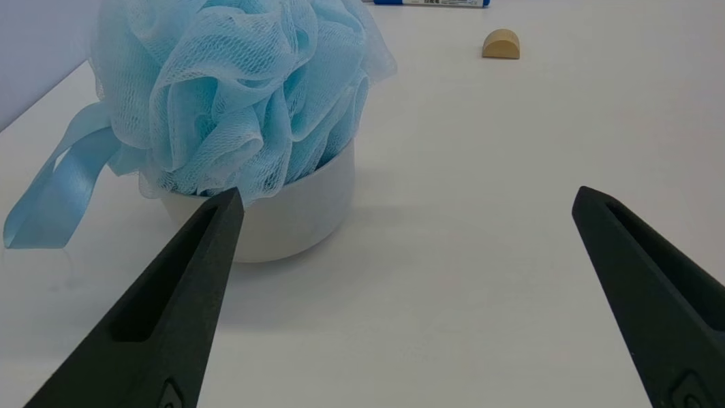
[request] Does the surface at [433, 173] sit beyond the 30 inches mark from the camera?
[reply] Nope
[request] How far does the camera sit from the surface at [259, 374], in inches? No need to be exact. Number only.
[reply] 9
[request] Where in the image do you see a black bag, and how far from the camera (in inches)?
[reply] Not in this picture
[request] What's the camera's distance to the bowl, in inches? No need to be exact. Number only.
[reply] 9
